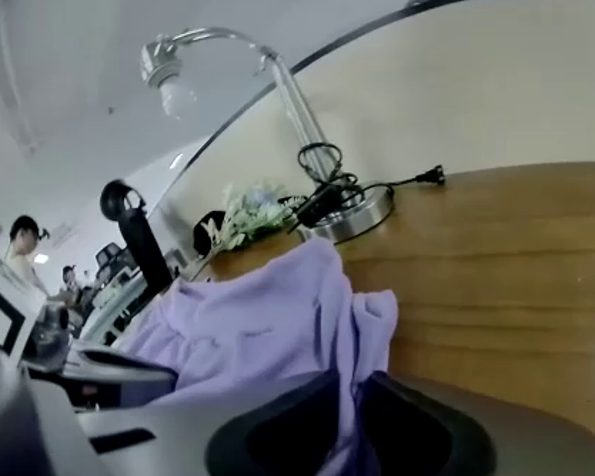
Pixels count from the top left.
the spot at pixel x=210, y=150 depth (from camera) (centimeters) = 62
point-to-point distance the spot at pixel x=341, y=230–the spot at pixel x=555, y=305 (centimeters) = 22
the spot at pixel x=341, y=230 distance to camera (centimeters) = 26
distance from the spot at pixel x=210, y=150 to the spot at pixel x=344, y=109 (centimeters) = 43
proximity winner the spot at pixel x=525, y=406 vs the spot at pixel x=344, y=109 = spot at pixel x=525, y=406
